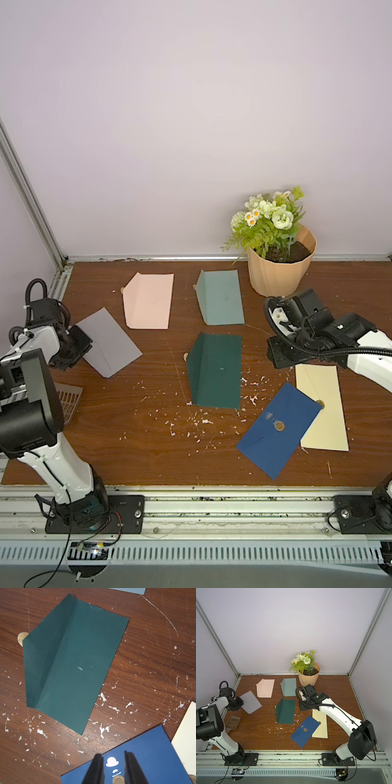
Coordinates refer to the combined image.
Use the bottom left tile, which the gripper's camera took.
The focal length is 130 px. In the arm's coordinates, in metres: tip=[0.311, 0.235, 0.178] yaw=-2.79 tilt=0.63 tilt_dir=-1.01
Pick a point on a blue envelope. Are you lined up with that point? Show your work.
Blue envelope: pixel (160, 764)
Spot straight below the gripper: (120, 727)
Offset right in the picture ≈ 0.070 m
Offset up in the picture ≈ -0.056 m
Picture right, in the arm's axes = (cos(yaw), sin(yaw)) = (cos(-2.79), sin(-2.79)) = (-0.939, -0.344)
Picture up, in the arm's axes = (-sin(yaw), cos(yaw)) = (0.344, -0.939)
Move = offset right × picture right + offset up × picture up = 0.070 × (-0.939, -0.344) + (-0.056) × (0.344, -0.939) = (-0.085, 0.029) m
Target = tip + move = (0.311, 0.235) + (-0.085, 0.029) = (0.226, 0.264) m
Length of the move = √((-0.085)² + 0.029²) = 0.090 m
Lined up (within 0.02 m)? 0.090 ≥ 0.02, so no
